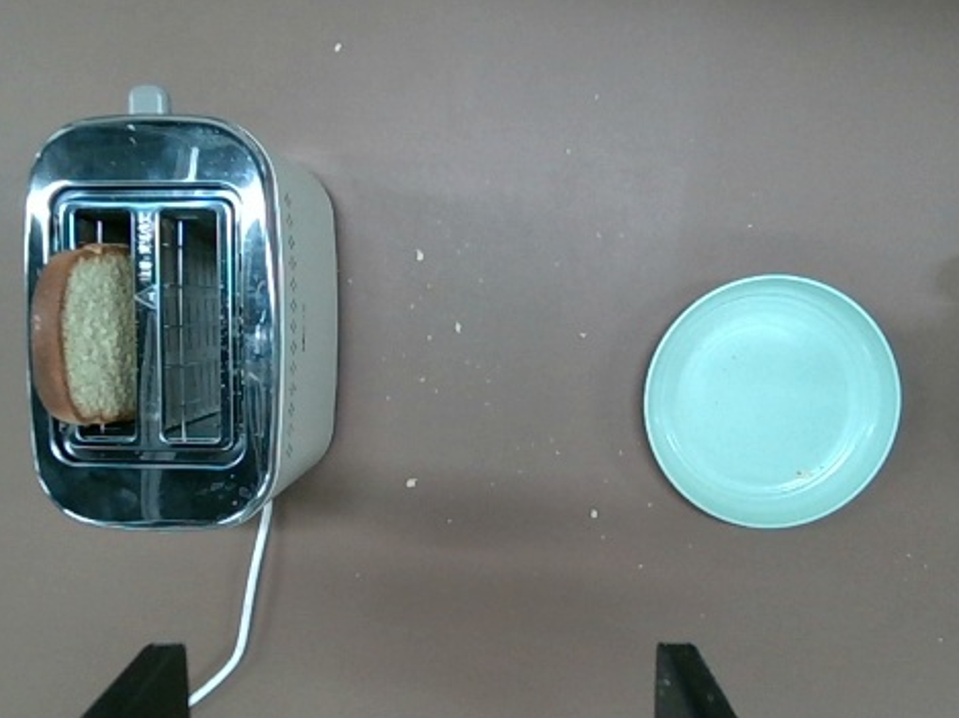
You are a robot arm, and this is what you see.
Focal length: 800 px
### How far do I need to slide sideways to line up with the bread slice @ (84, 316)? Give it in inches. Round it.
8 in to the left.

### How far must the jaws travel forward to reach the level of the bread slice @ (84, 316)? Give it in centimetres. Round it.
About 29 cm.

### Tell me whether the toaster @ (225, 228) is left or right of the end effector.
Left.

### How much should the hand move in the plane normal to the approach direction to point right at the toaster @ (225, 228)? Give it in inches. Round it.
5 in to the left; 4 in up.

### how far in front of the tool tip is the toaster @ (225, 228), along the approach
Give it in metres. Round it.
About 0.31 m.

